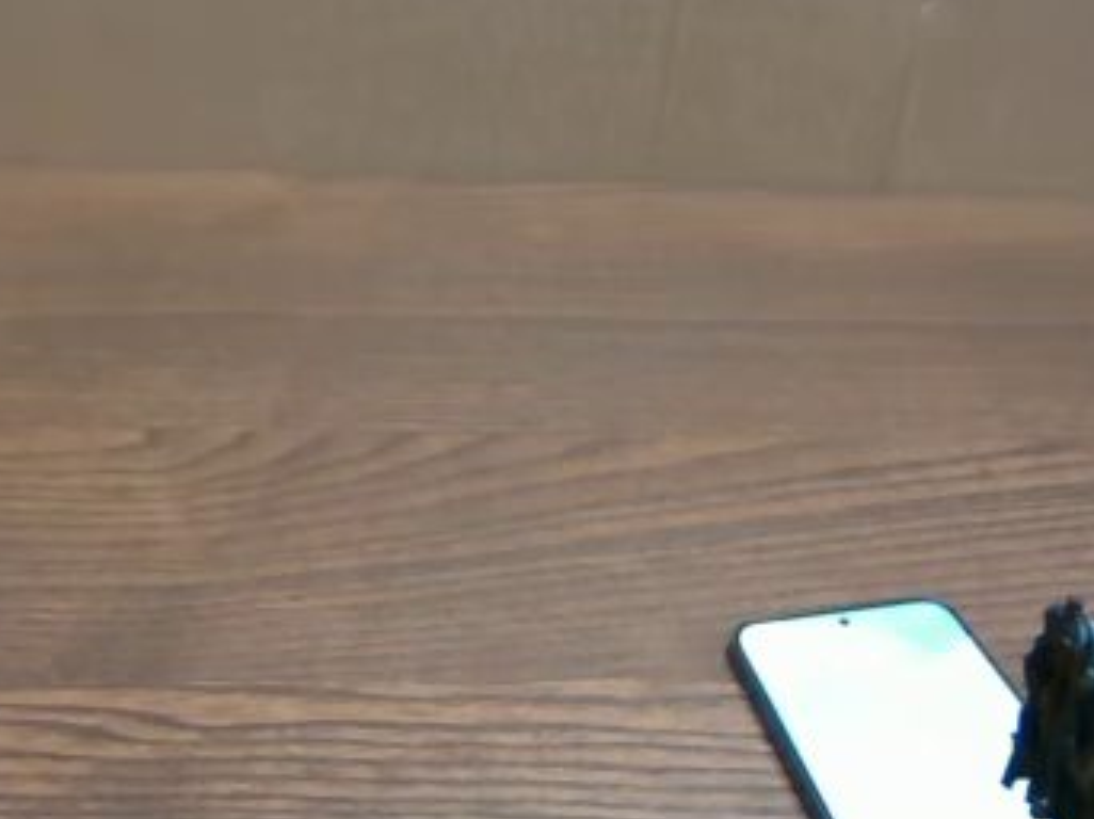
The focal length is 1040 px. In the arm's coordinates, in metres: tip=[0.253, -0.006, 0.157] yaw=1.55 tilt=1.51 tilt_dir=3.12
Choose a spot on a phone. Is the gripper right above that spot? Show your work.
Phone: at (884, 695)
Where the gripper would land: below the picture
Error right in the picture ≈ 0.132 m
Error up in the picture ≈ 0.139 m
Picture right, in the arm's axes = (cos(yaw), sin(yaw)) = (cos(1.55), sin(1.55)) = (0.021, 1.000)
Picture up, in the arm's axes = (-sin(yaw), cos(yaw)) = (-1.000, 0.021)
Move = error right × picture right + error up × picture up = 0.132 × (0.021, 1.000) + 0.139 × (-1.000, 0.021) = (-0.136, 0.135) m
Target = tip + move = (0.253, -0.006) + (-0.136, 0.135) = (0.117, 0.129) m
Length of the move = √((-0.136)² + 0.135²) = 0.192 m
Lined up (within 0.02 m)? 0.192 ≥ 0.02, so no
